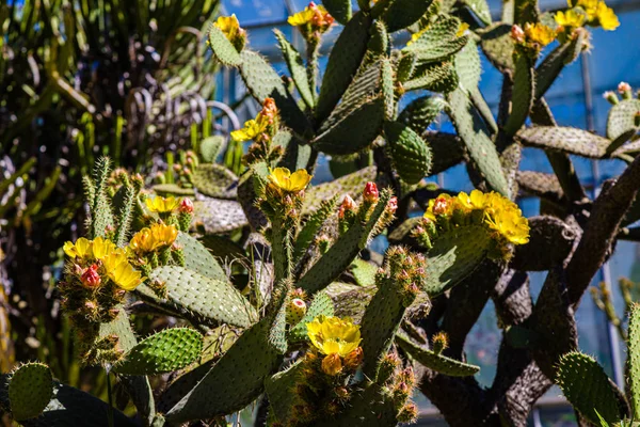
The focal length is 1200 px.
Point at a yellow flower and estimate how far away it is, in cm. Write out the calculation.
Position in the image: (334, 335)
Endpoints: (307, 329), (360, 341)
Span in pixels = √((360 − 307)² + (341 − 329)²) = 54 px
Actual span ≈ 6.8 cm
Distance = focal length × actual span / span in pixels = 1200 × 6.8 / 54 = 151.1 cm
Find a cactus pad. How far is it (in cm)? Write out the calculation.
Position in the image: (202, 297)
Endpoints: (150, 277), (256, 317)
Span in pixels = √((256 − 150)² + (317 − 277)²) = 113 px
Actual span ≈ 16.3 cm
Distance = focal length × actual span / span in pixels = 1200 × 16.3 / 113 = 173.1 cm
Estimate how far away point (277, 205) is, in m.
1.683
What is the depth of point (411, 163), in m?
2.178
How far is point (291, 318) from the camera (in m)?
1.638
